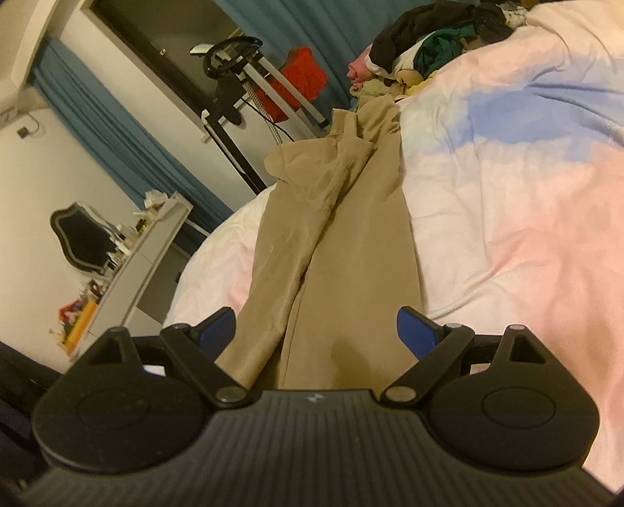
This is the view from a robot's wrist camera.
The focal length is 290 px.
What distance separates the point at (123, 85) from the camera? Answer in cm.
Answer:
It's 135.2 centimetres away.
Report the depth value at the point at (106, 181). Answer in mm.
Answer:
The depth is 1604 millimetres.
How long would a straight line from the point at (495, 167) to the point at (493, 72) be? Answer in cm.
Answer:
22.4 centimetres
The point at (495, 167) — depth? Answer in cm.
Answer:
Maybe 24.4 centimetres.
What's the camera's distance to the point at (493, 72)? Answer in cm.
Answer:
It's about 32.7 centimetres away.
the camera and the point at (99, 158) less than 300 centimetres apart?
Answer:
yes
